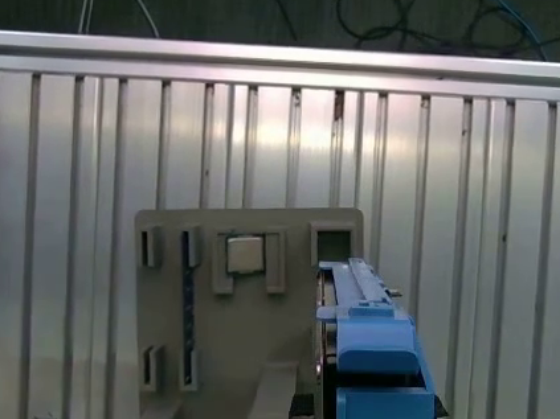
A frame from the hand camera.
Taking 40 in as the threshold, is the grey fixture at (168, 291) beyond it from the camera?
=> No
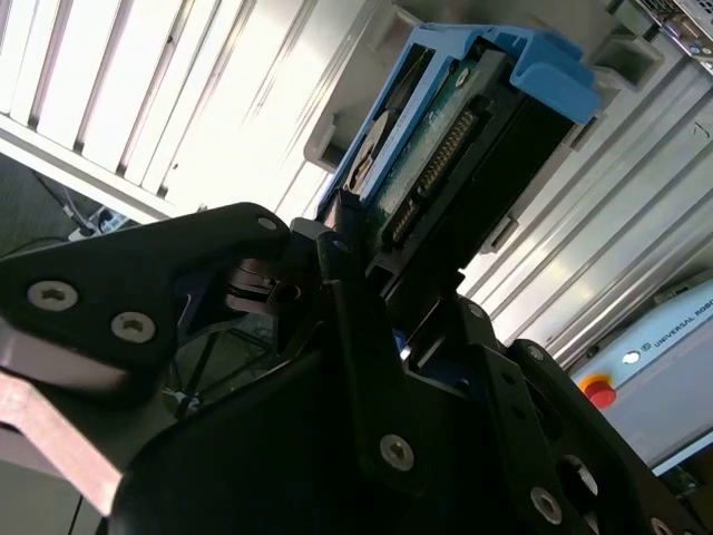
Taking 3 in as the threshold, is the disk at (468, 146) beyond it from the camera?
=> Yes
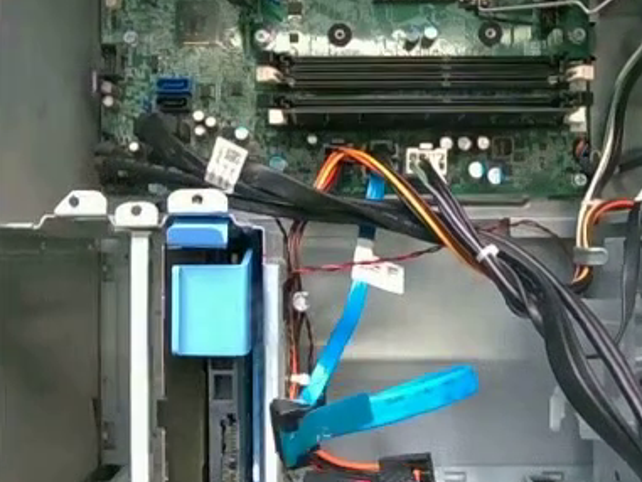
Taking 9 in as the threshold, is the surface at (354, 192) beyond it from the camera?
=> Yes
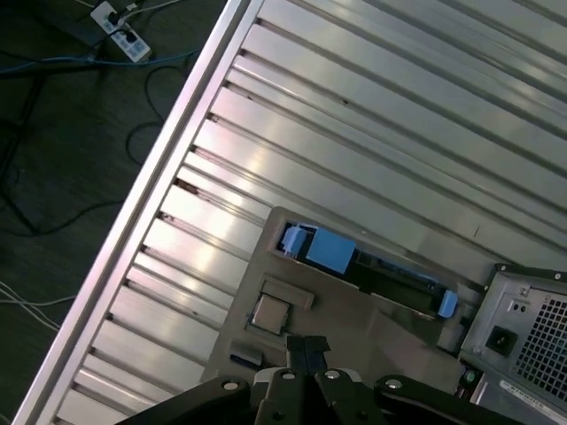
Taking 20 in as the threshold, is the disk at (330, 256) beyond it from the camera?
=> No
